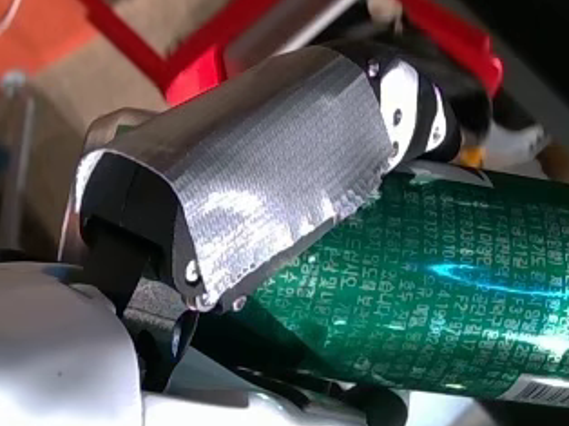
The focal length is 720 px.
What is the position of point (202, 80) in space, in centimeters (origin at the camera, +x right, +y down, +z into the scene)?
(-14.3, -23.1, 123.3)

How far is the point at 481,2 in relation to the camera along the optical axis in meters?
2.531

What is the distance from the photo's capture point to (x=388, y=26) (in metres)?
1.211

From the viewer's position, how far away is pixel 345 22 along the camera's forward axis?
1.218 meters

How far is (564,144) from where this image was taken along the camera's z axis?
2539 mm

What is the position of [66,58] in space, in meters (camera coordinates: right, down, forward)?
(-0.495, -0.350, 1.603)

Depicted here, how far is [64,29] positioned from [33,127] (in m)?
0.301

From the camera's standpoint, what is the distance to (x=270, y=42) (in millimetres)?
1167

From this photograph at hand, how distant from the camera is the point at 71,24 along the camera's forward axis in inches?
60.39

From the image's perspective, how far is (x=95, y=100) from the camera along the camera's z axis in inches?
72.21

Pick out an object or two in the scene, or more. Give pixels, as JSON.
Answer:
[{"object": "green aluminium can", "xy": [504, 292]}]

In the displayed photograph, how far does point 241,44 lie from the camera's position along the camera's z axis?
3.886 ft
